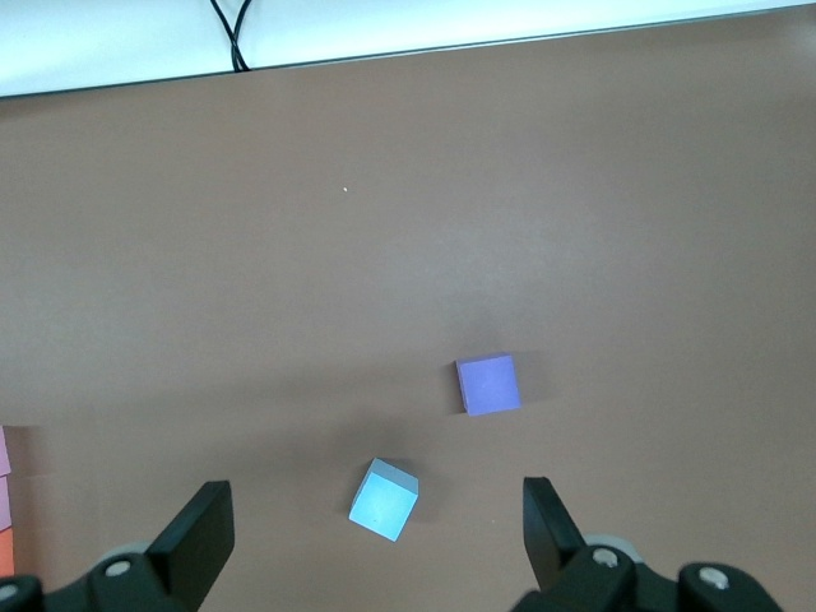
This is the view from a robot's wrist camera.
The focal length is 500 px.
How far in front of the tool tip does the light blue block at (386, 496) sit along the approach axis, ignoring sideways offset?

37.1cm

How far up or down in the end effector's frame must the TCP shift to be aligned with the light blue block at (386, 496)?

down: 19.7cm

